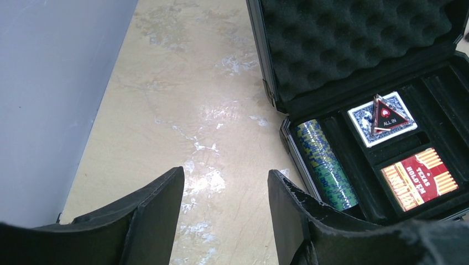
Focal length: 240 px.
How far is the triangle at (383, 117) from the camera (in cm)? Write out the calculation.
True size ≈ 5.1 cm
Edge pixels: (371, 132), (392, 108)
Size in the image = √((392 − 371)² + (132 − 108)²) = 32 px
Distance = focal length × true size ÷ size in the image = 240 × 5.1 ÷ 32 = 38.2 cm
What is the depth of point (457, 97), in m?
0.39
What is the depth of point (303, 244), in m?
0.07
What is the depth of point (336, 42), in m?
0.33
